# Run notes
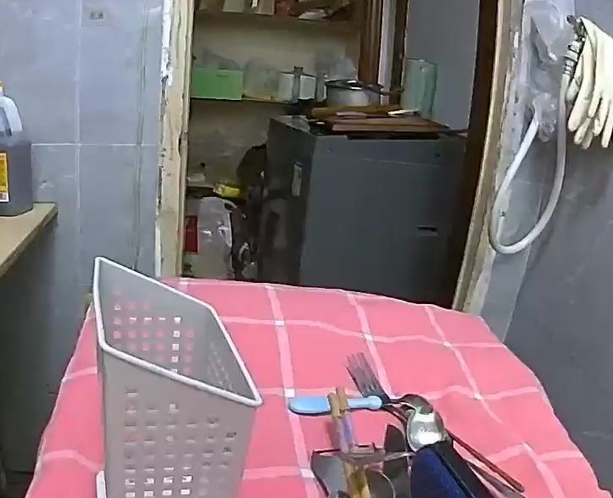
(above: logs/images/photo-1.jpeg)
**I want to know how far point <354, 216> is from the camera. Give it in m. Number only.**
1.49

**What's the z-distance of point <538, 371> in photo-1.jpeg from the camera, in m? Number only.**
1.10

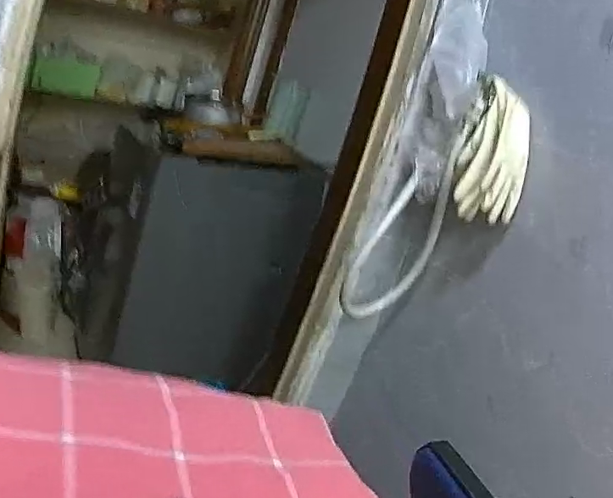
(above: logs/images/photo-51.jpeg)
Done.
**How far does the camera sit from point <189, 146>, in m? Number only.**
1.28

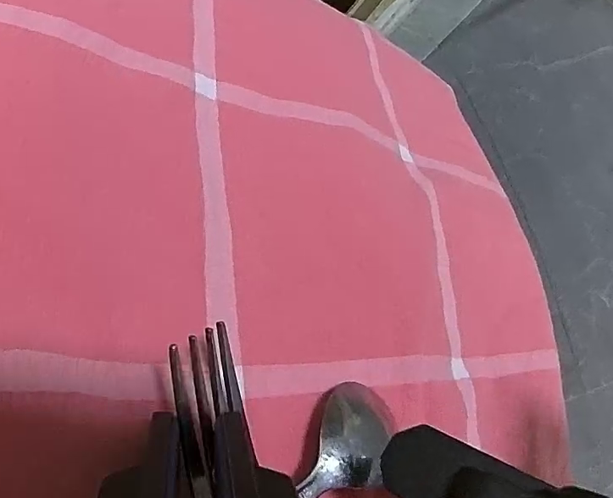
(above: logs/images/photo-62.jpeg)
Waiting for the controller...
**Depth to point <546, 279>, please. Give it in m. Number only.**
0.66

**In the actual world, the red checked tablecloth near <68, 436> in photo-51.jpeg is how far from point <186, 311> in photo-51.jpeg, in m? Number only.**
1.01

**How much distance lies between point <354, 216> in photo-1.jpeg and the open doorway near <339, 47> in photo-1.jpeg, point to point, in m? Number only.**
1.16

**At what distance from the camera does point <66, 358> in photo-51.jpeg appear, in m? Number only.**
1.70

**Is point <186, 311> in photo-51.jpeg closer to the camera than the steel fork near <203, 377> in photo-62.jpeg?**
No.

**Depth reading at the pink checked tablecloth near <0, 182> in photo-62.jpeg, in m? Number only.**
0.11

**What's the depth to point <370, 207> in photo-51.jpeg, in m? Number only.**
1.05

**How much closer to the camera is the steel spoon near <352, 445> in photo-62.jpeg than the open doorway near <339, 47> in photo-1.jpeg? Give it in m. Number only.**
2.15

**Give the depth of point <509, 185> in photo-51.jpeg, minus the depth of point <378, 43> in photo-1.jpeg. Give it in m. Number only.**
-1.30

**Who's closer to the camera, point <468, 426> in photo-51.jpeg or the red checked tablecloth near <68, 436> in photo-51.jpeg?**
red checked tablecloth near <68, 436> in photo-51.jpeg

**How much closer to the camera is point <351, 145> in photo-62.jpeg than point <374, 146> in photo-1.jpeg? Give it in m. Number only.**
1.22

